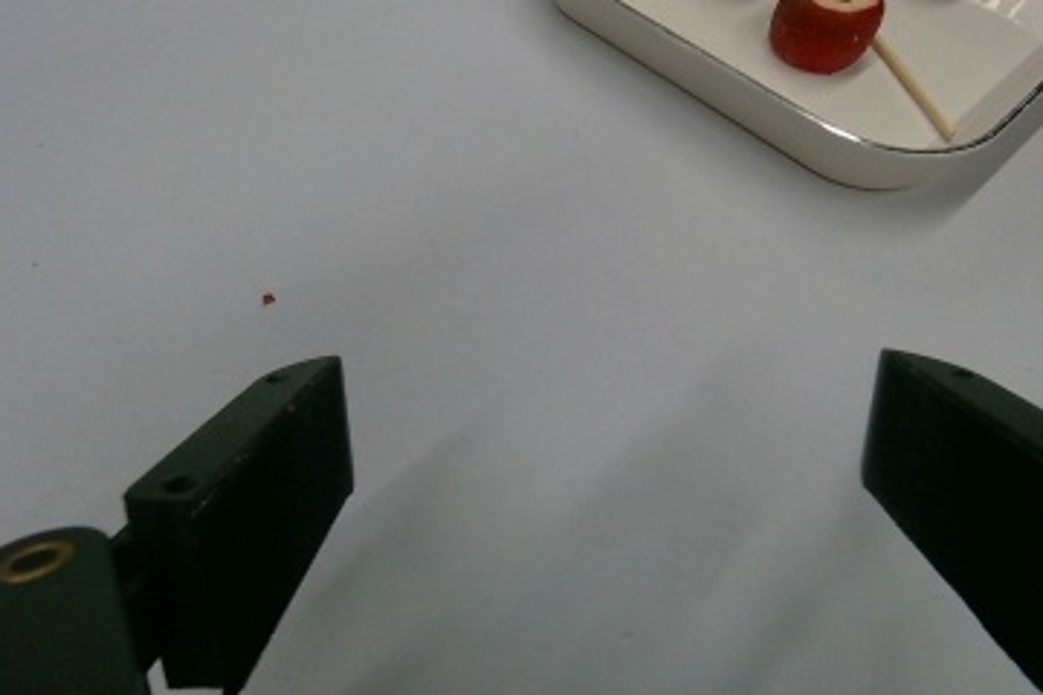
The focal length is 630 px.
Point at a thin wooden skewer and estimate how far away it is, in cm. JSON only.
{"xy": [885, 50], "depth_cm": 19.1}
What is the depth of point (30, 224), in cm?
15.2
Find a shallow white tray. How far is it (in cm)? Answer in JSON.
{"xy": [986, 50], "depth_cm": 19.5}
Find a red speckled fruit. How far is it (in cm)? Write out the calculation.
Location: (821, 36)
Edge pixels: (772, 37), (873, 37)
Size in pixels = 873 - 772 = 101 px
Physical size ≈ 2.7 cm
Depth = focal length * physical size / size in pixels = 630 * 2.7 / 101 = 16.8 cm
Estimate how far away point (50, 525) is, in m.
0.12
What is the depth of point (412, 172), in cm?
16.4
